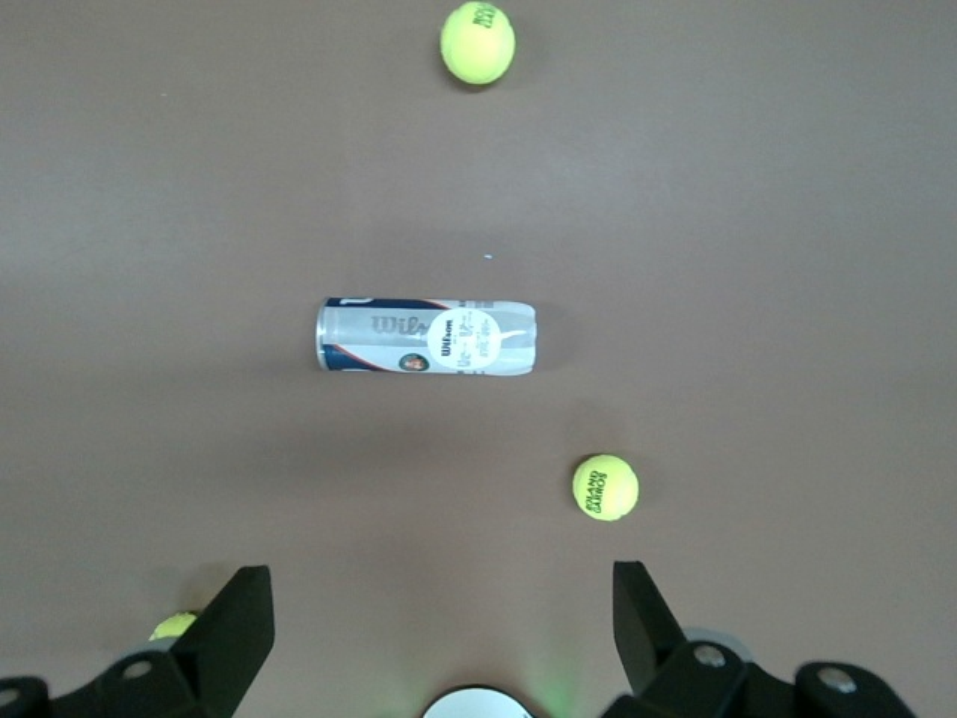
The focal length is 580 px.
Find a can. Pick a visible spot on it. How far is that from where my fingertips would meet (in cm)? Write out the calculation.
Where the fingertips would meet: pixel (443, 572), depth ≈ 16.4 cm
Can: pixel (364, 332), depth ≈ 55.4 cm
Ahead = object depth − fingertip depth = 55.4 − 16.4 = 39.0 cm
Right of the fingertips ≈ -10.2 cm
Down from the fingertips ≈ -8.7 cm
Straight-line distance = √(ahead² + right² + down²) = √(39.0² + (-10.2)² + (-8.7)²) = 41.2 cm
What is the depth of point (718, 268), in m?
0.612
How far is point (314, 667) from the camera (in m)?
0.707
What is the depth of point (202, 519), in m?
0.670
